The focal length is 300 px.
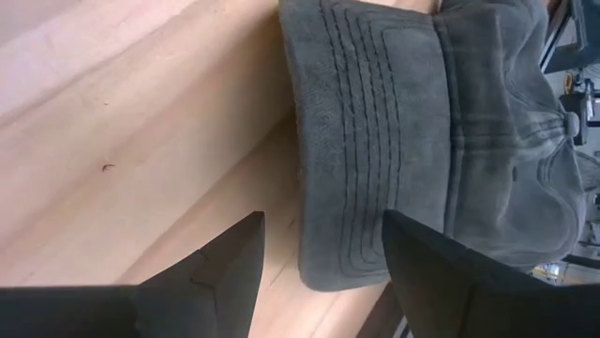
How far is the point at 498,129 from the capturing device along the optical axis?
0.397 feet

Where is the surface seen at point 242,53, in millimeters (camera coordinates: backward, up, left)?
(-122, 47, 22)

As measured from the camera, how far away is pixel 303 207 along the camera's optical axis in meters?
0.106

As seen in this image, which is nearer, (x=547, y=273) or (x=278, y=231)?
(x=278, y=231)

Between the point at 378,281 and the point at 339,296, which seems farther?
the point at 339,296

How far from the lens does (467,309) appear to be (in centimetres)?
6.2

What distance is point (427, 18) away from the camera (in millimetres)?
126

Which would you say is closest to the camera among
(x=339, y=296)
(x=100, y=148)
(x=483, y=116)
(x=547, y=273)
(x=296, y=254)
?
(x=100, y=148)

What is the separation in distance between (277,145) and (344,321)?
109 millimetres

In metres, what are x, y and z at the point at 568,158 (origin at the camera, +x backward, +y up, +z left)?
(-0.174, 0.008, -0.157)

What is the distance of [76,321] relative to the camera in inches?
1.40

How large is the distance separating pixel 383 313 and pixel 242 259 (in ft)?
0.471

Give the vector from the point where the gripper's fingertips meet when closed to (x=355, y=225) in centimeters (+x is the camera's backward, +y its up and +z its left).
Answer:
(-0.5, -0.2, -1.2)

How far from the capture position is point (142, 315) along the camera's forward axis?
0.116 ft

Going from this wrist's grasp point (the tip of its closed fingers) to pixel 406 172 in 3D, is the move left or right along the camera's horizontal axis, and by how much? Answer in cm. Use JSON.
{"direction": "right", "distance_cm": 3.0}

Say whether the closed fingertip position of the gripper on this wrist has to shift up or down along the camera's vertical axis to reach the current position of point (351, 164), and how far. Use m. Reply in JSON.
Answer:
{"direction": "up", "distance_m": 0.021}

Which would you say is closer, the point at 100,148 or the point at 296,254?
the point at 100,148

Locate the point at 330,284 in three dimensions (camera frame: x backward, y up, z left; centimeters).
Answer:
(-12.9, -4.8, -1.4)

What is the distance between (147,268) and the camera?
0.107m

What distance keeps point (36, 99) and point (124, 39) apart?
0.101 feet

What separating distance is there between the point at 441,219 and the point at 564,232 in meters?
0.084

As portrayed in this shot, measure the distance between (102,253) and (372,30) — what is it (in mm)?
119

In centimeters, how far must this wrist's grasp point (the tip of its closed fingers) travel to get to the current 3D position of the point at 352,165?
2.3

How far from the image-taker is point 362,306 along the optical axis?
180 millimetres

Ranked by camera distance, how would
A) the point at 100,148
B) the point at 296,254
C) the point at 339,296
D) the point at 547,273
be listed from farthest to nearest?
1. the point at 547,273
2. the point at 339,296
3. the point at 296,254
4. the point at 100,148

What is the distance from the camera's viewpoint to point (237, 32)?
0.120m

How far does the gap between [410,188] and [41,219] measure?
0.121 m
